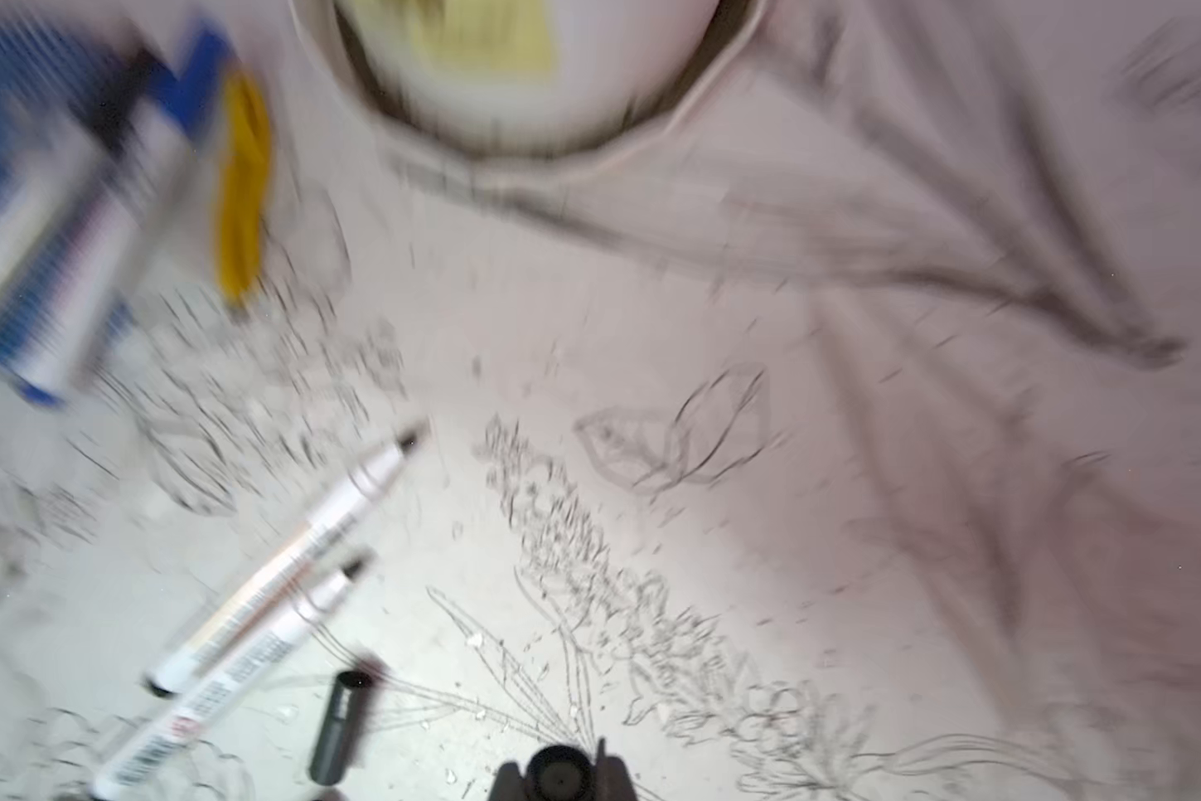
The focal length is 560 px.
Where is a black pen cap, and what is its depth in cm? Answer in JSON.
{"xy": [351, 686], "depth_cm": 19.3}
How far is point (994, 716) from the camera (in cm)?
18.4
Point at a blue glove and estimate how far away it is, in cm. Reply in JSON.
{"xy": [20, 64], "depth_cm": 21.1}
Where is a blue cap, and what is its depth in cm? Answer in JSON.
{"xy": [180, 91], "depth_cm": 19.1}
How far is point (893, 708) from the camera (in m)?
0.187
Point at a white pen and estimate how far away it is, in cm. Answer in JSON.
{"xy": [357, 492], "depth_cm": 19.2}
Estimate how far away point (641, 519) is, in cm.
19.5
